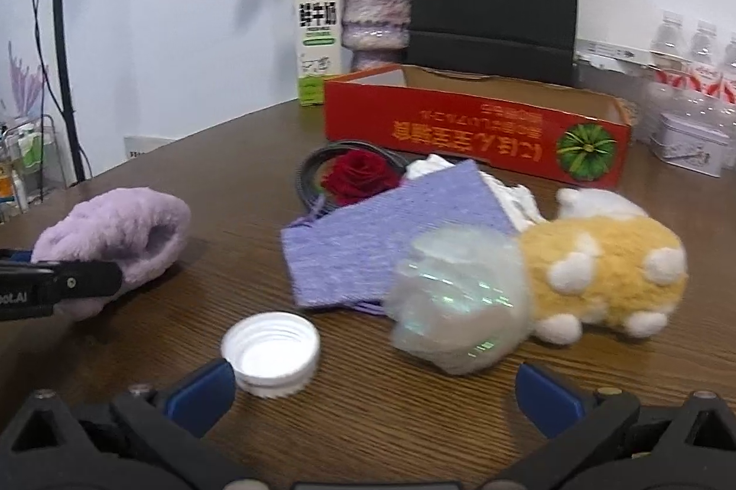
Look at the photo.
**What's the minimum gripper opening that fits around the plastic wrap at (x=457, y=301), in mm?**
59 millimetres.

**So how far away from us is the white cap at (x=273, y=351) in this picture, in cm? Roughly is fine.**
18 centimetres.

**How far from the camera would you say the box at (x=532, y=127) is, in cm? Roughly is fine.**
39 centimetres.

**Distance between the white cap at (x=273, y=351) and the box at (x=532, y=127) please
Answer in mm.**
328 millimetres.

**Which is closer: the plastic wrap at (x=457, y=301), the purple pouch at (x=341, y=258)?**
The plastic wrap.

